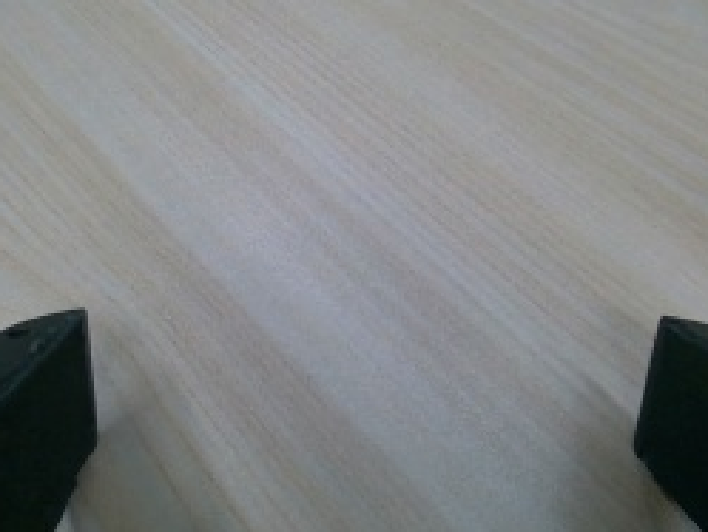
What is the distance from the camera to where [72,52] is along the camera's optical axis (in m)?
0.138

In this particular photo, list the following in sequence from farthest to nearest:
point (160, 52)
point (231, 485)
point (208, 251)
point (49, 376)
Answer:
point (160, 52) > point (208, 251) > point (231, 485) > point (49, 376)

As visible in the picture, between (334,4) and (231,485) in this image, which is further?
(334,4)

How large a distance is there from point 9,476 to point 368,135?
0.094 meters

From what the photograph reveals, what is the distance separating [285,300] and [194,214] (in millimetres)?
26

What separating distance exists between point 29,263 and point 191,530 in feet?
0.188

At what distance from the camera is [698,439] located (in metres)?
0.077

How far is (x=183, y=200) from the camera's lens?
4.71 inches

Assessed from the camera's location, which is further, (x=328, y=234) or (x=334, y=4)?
(x=334, y=4)

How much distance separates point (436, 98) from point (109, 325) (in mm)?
84

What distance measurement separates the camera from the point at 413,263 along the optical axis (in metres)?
0.116

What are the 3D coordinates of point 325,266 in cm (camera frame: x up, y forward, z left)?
(0.0, 11.5, 0.5)

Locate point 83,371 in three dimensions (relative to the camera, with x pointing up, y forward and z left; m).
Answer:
(-0.014, 0.079, 0.036)

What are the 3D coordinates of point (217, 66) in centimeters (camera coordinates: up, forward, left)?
(4.5, 13.9, 3.1)

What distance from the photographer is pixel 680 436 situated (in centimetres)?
8.0

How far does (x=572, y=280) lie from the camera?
0.117m

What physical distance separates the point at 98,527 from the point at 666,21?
0.164m

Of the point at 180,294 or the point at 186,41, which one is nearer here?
the point at 180,294

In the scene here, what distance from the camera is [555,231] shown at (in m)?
0.123

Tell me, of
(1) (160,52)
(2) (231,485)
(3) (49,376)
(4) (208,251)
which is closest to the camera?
(3) (49,376)

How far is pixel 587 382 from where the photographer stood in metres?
0.107

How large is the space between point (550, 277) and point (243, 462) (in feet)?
0.211

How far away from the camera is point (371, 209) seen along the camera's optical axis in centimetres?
12.2
